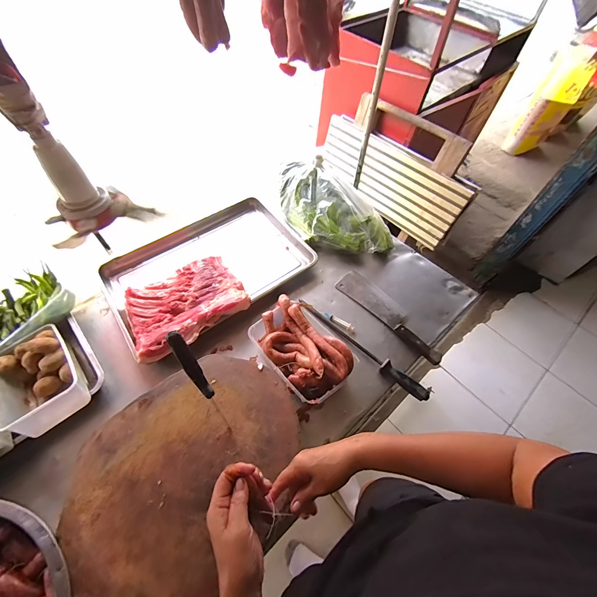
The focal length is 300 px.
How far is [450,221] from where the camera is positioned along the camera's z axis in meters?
1.371

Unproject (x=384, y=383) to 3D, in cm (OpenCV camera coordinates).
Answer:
(21.6, 21.2, 74.4)

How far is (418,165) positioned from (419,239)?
353 millimetres

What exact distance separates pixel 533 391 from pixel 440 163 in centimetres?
117.0

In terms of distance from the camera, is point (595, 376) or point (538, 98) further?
point (538, 98)

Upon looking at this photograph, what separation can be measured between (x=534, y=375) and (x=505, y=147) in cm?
170.8

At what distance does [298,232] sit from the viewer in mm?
952

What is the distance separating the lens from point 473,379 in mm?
1538

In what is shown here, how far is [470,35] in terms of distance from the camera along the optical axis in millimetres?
1410

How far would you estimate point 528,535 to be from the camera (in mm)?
211

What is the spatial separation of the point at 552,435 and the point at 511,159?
1756mm

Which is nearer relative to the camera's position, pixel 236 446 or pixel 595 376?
pixel 236 446

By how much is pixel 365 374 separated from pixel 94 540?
0.612 meters

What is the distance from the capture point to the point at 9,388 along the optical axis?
2.179 feet

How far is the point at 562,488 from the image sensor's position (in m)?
0.247

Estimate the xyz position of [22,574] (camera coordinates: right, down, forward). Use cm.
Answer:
(-47.2, 47.4, 50.9)

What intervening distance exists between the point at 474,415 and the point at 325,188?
1074 millimetres

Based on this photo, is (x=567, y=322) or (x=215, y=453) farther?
(x=567, y=322)

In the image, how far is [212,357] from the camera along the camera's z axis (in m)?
0.693

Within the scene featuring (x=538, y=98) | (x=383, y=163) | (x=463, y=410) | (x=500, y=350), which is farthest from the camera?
(x=538, y=98)

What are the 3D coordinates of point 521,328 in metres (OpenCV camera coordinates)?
(1.161, 0.158, 1.546)

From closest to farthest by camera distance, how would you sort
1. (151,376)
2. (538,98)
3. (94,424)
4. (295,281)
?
(94,424), (151,376), (295,281), (538,98)

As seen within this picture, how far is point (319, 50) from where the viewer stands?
1.609 feet
